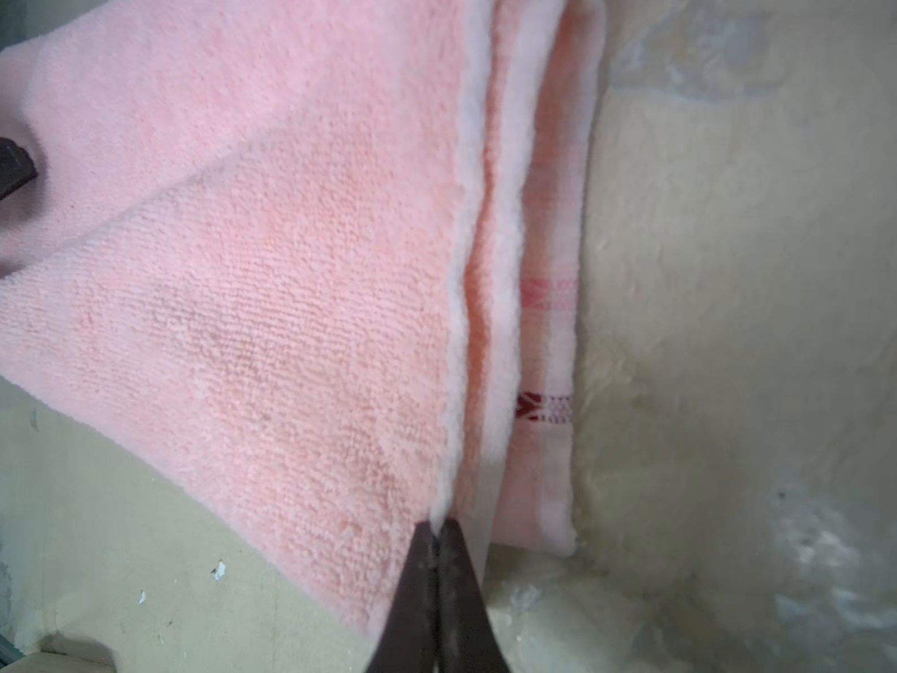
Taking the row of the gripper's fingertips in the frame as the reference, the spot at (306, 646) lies below it.
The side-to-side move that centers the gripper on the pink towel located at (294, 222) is 0.038m left.
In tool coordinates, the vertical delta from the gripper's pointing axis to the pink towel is 0.065m up.
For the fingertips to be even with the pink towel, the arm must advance 0.045m.
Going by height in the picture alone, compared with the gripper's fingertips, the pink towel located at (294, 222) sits higher.
